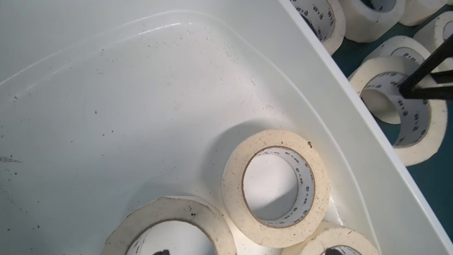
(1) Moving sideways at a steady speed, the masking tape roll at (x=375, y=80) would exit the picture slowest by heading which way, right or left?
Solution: Left.
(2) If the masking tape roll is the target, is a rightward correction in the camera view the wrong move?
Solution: No.
